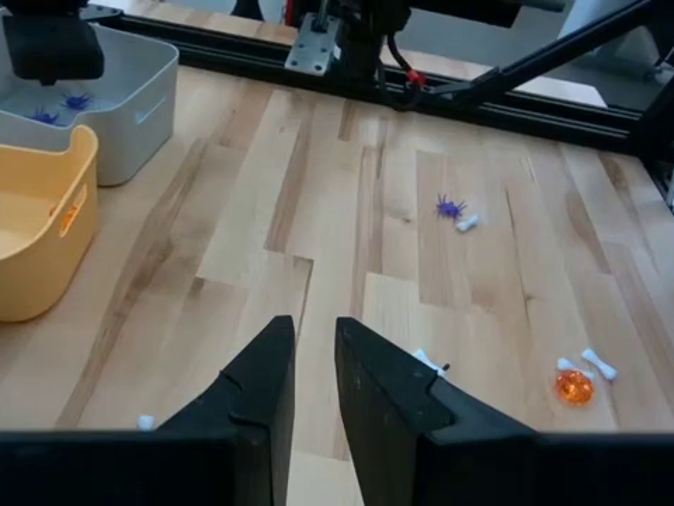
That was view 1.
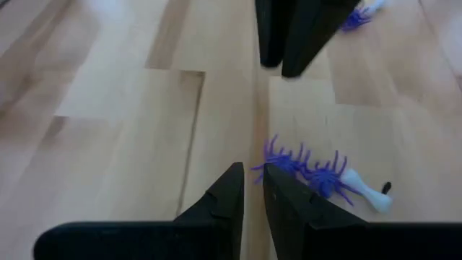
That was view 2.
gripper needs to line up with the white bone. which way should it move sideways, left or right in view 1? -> right
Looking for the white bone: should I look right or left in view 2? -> right
